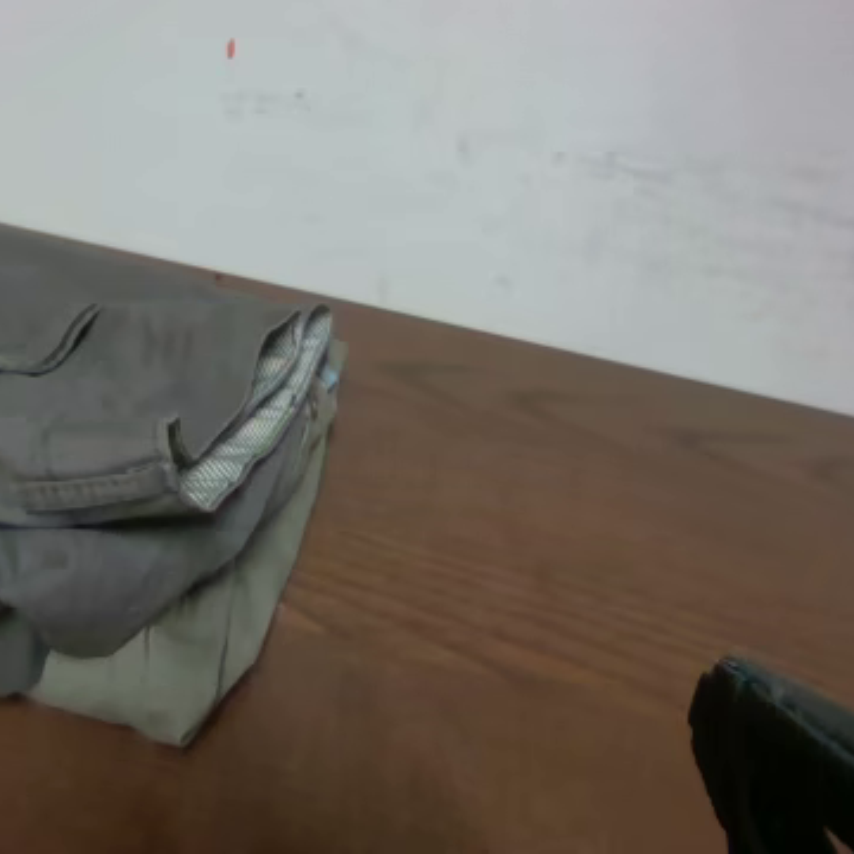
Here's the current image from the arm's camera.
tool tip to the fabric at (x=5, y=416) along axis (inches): 6
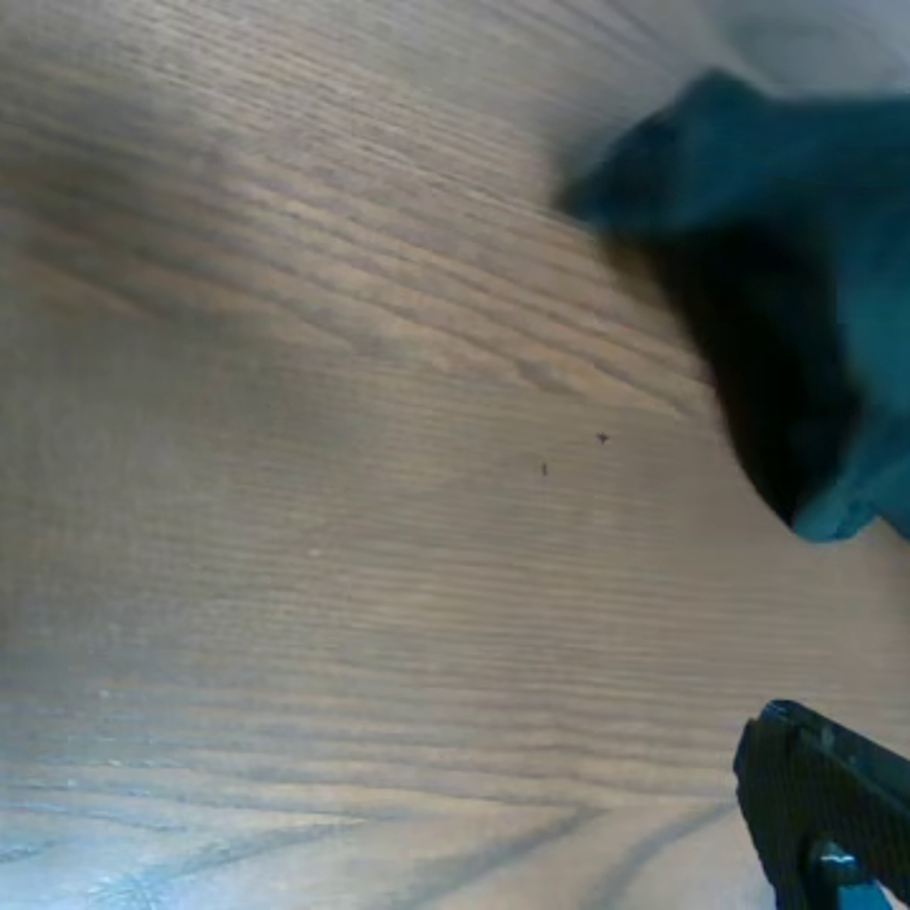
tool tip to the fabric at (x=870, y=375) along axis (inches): 11
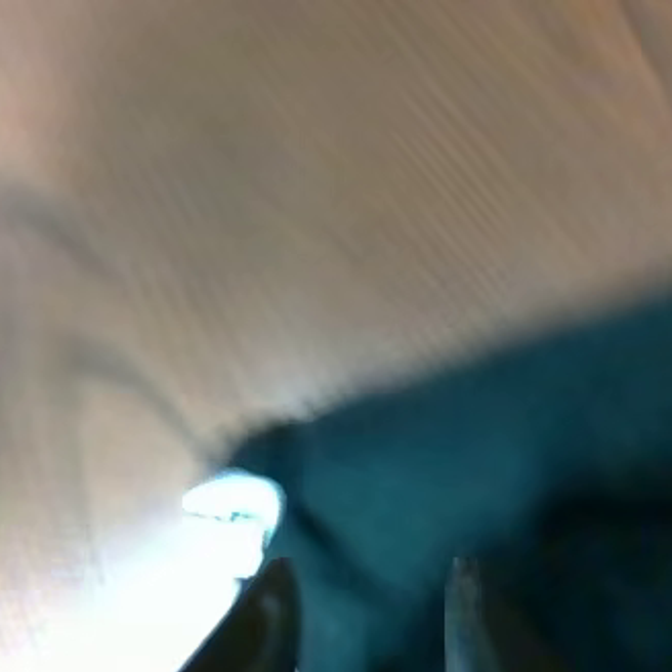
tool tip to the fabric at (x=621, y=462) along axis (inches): 3
